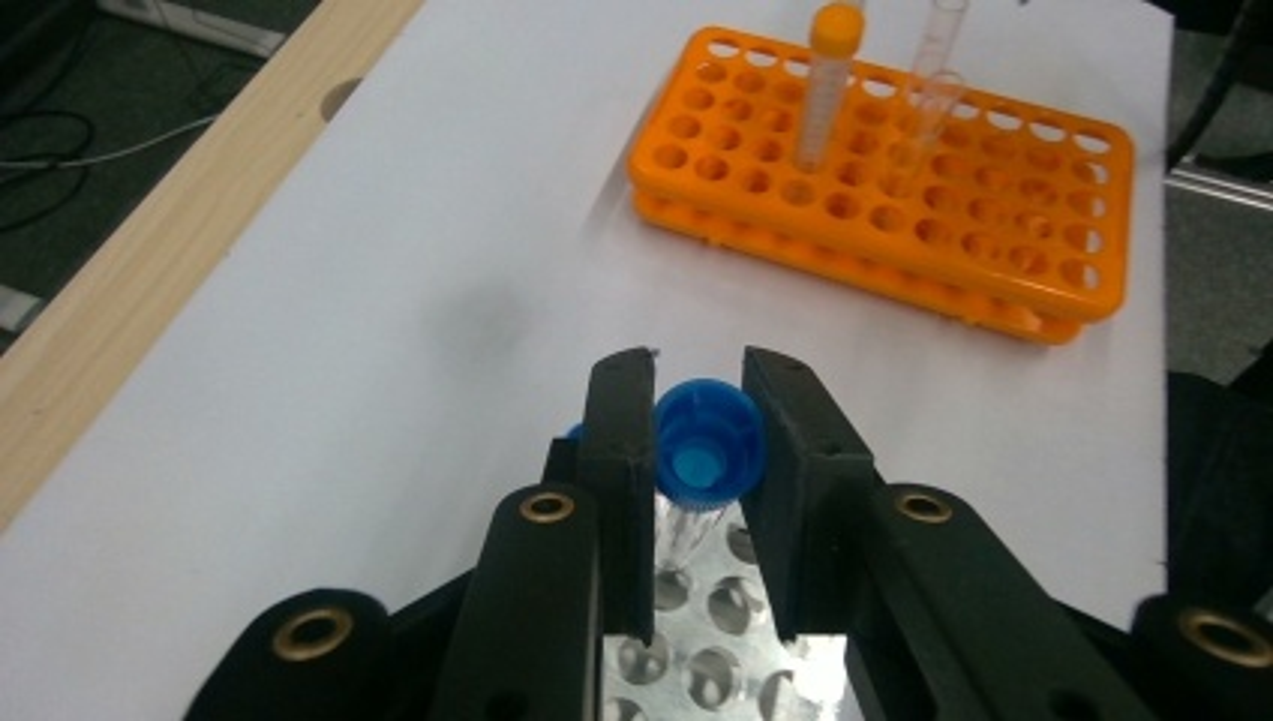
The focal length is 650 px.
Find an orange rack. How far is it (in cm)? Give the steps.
Position in the image: (992, 247)
Opposite edges: (651, 122), (1127, 247)
Size in pixels = sqrt((1127 - 651)^2 + (247 - 122)^2) = 492 px
Actual size ≈ 23.9 cm
Distance = focal length * actual size / size in pixels = 650 * 23.9 / 492 = 31.6 cm
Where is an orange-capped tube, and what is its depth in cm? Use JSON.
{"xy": [812, 142], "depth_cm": 31.1}
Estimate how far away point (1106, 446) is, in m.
0.31
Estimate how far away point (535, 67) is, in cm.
43.4
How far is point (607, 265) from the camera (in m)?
0.36
